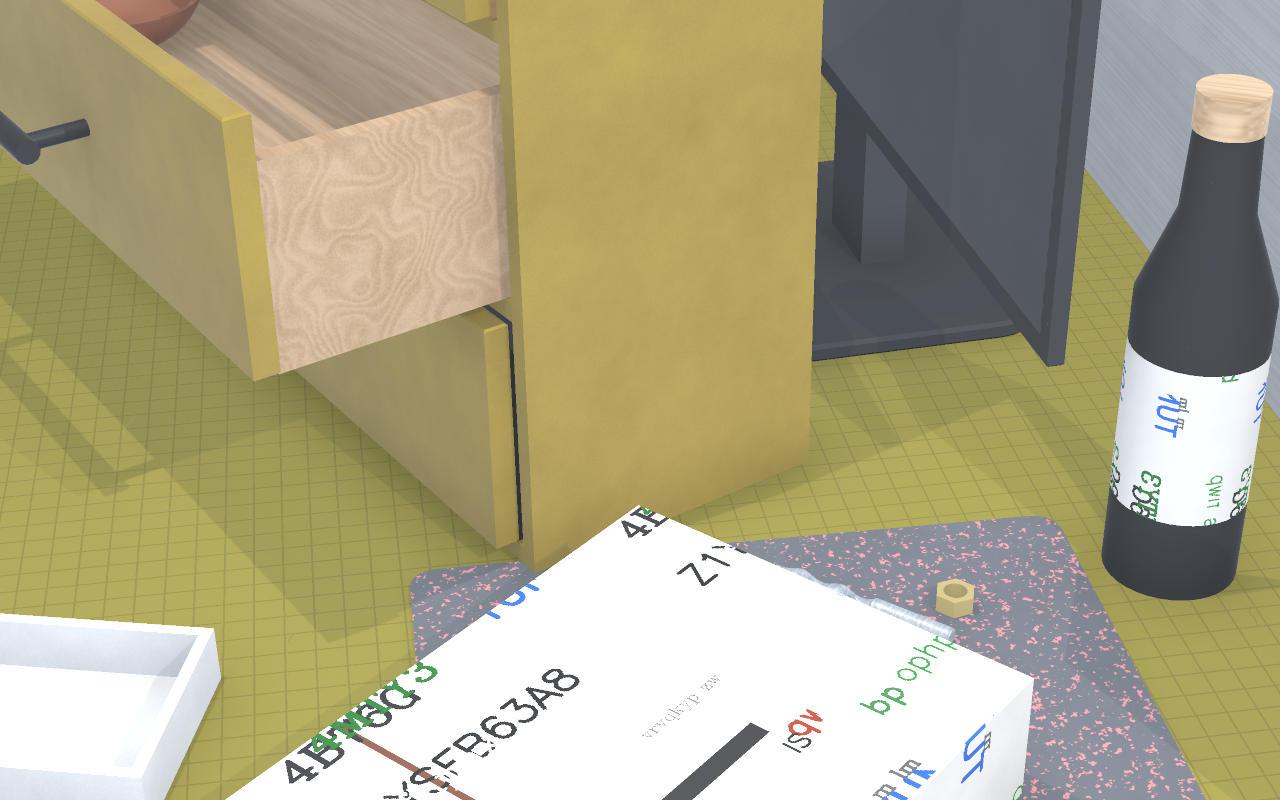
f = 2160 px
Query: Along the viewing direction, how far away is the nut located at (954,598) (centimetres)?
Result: 94.0
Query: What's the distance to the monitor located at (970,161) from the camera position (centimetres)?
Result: 98.5
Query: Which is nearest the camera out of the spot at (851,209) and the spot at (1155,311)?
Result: spot at (1155,311)
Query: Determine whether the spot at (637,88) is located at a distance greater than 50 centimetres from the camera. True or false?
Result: True.
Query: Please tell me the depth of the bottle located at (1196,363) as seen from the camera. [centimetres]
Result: 89.2
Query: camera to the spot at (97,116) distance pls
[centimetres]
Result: 91.4
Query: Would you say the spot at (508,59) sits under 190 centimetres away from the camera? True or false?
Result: True.
